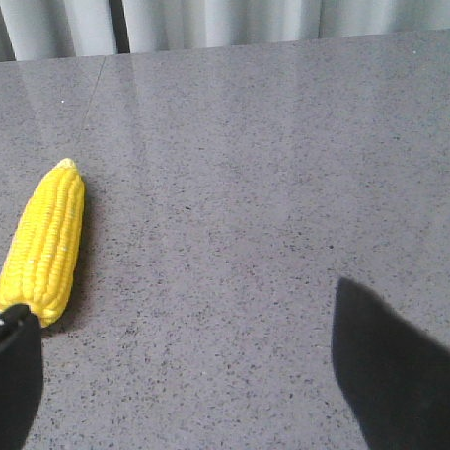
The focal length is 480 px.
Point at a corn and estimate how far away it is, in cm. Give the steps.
Pixel: (36, 279)
Edge pixels: (17, 229), (77, 249)
Span in the image = √((77 - 17)² + (249 - 229)²) = 63 px
Real span ≈ 4.6 cm
Distance from the camera = focal length · real span / span in the image = 480 · 4.6 / 63 = 35.0 cm
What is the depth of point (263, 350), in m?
0.32
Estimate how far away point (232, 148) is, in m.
0.50
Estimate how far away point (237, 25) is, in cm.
70.5
